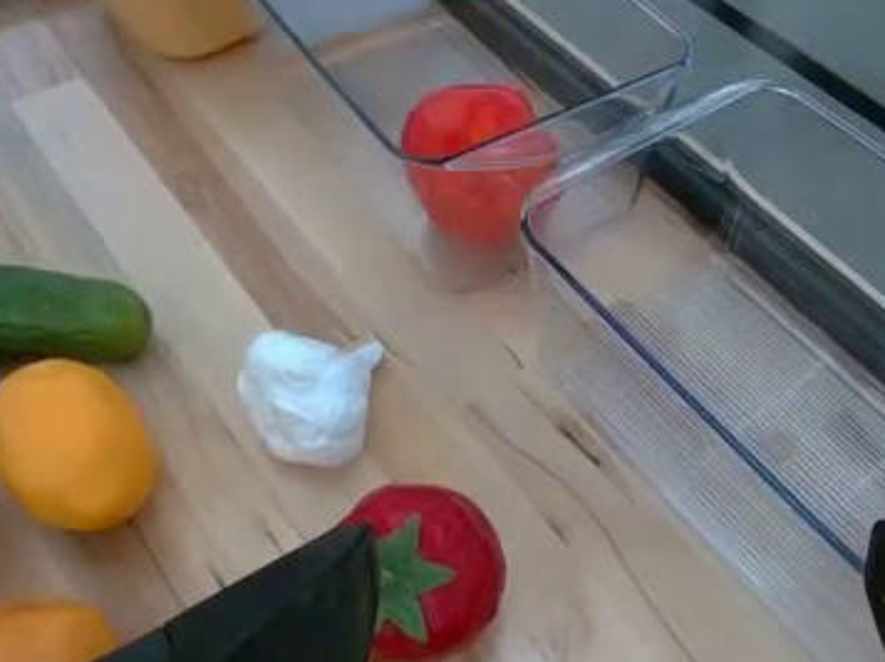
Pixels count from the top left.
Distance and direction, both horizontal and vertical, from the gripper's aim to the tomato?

You'd go 5.4 centimeters left and 8.7 centimeters down.

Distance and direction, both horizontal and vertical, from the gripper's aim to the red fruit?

You'd go 4.3 centimeters left and 3.8 centimeters up.

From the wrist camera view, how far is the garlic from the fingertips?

About 24.6 centimeters.

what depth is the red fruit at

32.9 centimeters.

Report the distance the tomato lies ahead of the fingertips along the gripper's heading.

Around 14.4 centimeters forward.

